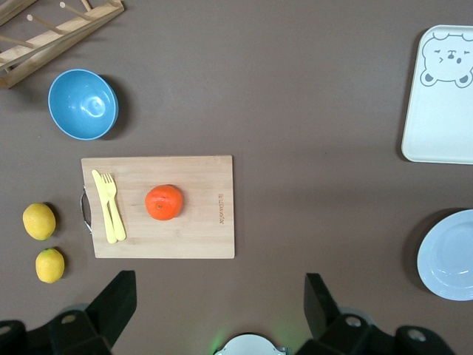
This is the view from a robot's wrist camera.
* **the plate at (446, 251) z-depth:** 64.9 centimeters
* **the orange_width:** 7.4 centimeters
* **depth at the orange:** 57.9 centimeters
